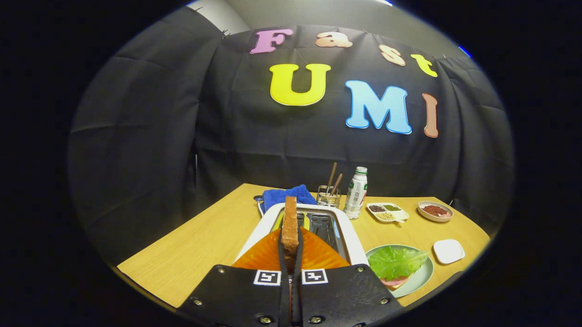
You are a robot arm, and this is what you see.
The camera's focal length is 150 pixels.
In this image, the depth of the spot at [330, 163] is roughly 70.8 cm.
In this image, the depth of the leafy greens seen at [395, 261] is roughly 20.8 cm.
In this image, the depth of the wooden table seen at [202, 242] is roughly 28.4 cm.
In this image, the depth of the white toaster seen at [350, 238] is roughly 14.2 cm.
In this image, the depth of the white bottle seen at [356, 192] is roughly 45.1 cm.
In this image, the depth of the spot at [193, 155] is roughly 83.6 cm.
